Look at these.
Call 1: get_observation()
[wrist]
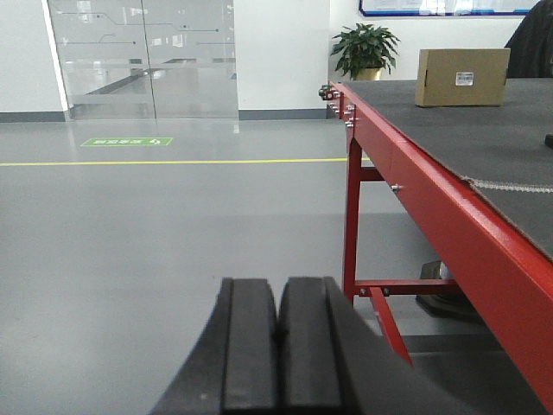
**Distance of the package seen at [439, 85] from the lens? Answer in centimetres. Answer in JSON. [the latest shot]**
{"estimate_cm": 114}

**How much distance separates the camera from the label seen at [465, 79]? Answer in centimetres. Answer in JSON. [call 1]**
{"estimate_cm": 113}

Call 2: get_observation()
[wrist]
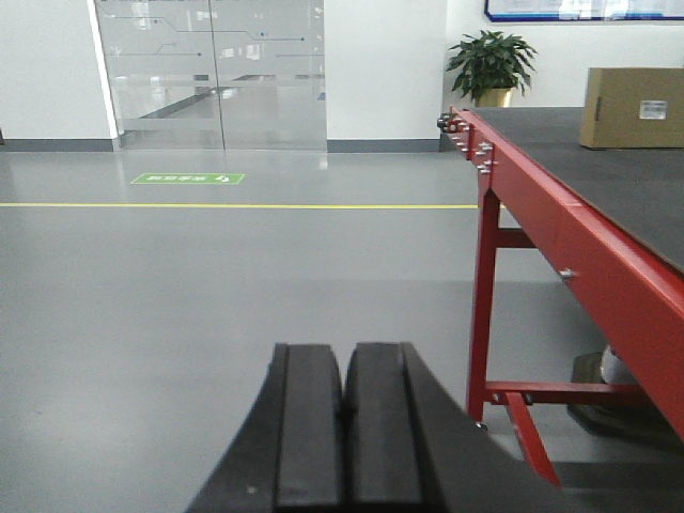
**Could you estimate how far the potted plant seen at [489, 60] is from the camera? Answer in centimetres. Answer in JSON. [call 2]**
{"estimate_cm": 390}

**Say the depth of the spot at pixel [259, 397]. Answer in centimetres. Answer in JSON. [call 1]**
{"estimate_cm": 8}

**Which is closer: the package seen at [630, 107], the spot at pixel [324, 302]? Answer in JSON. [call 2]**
{"estimate": "package seen at [630, 107]"}

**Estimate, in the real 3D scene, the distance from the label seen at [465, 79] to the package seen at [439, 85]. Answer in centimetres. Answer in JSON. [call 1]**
{"estimate_cm": 6}

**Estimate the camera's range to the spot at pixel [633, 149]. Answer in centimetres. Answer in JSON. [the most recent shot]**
{"estimate_cm": 102}

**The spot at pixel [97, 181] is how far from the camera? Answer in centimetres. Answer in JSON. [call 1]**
{"estimate_cm": 281}

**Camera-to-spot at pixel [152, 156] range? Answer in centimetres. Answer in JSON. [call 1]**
{"estimate_cm": 330}

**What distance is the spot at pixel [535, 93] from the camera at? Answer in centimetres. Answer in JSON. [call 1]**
{"estimate_cm": 131}

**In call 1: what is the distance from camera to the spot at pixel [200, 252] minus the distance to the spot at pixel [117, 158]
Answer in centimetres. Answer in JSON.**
{"estimate_cm": -133}

